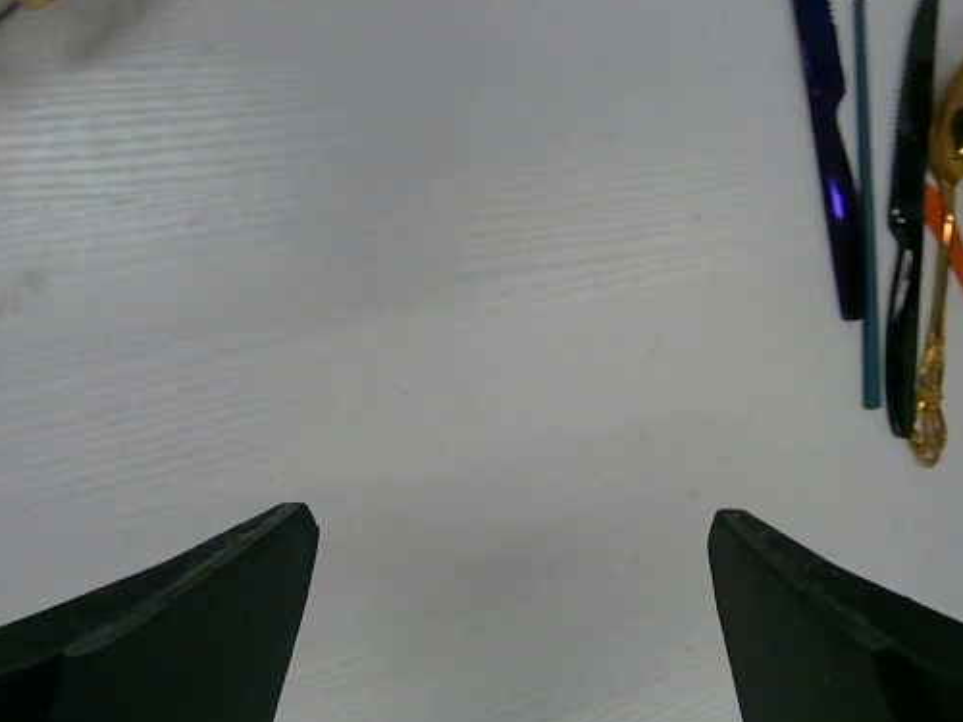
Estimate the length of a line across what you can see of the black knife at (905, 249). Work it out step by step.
Real size: about 19.9 cm
Edge pixels: (894, 433), (920, 5)
Apparent size = sqrt((920 - 894)^2 + (433 - 5)^2) = 429 px
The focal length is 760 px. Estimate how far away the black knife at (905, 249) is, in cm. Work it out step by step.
Depth = focal length * real size / apparent size = 760 * 19.9 / 429 = 35.3 cm
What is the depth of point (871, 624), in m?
0.086
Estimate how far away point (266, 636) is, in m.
0.126
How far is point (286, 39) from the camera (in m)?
0.261
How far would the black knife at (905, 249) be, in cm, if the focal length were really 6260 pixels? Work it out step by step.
Depth = focal length * real size / apparent size = 6260 * 19.9 / 429 = 290.4 cm
